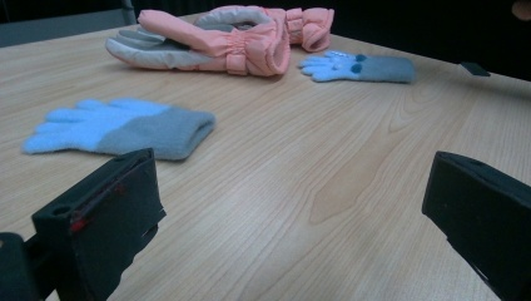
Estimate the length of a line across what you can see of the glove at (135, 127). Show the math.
True span ≈ 13.5 cm
Opposite edges: (40, 124), (209, 131)
Apparent span = sqrt((209 - 40)^2 + (131 - 124)^2) = 169 px
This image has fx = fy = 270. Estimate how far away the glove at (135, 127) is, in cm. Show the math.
Depth = focal length * true span / apparent span = 270 * 13.5 / 169 = 21.6 cm
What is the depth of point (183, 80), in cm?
30.4
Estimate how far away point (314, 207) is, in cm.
16.7
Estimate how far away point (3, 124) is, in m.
0.224
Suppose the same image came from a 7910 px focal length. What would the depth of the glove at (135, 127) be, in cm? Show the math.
Depth = focal length * true span / apparent span = 7910 * 13.5 / 169 = 631.9 cm
